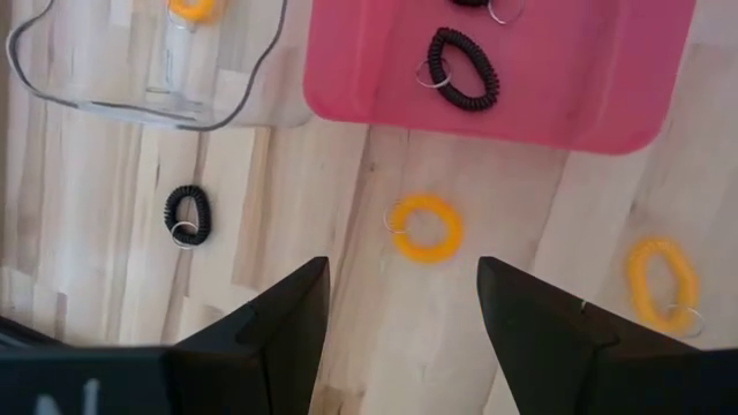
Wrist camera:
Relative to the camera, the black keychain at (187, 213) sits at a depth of 33 centimeters.
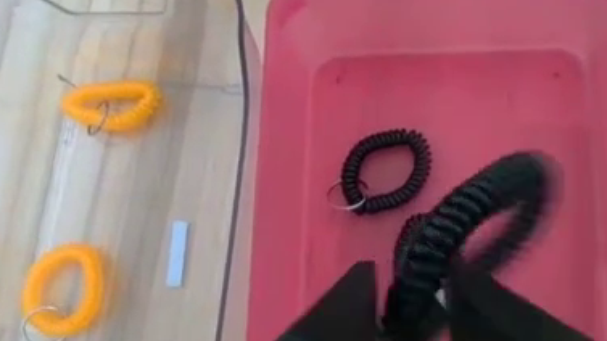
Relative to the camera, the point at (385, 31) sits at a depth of 31 centimeters.
